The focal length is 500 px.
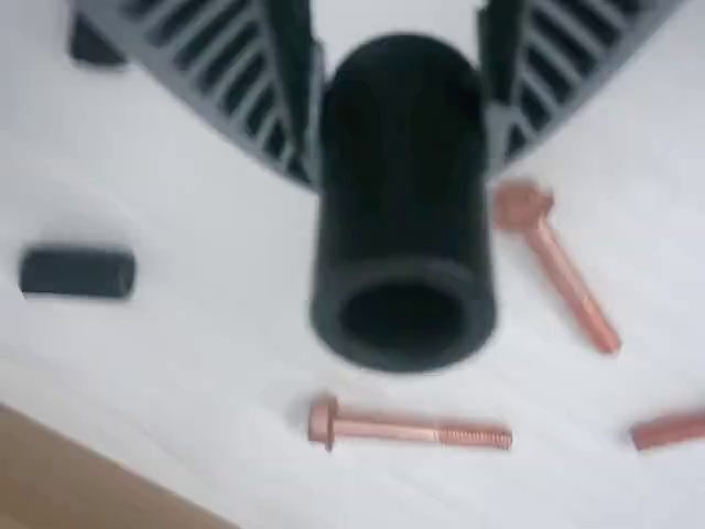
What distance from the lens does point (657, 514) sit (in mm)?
226

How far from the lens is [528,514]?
23.4 cm

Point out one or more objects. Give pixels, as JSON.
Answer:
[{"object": "black sleeve", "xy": [402, 254]}]

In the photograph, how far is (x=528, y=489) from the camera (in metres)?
0.24

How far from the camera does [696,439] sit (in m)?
0.23
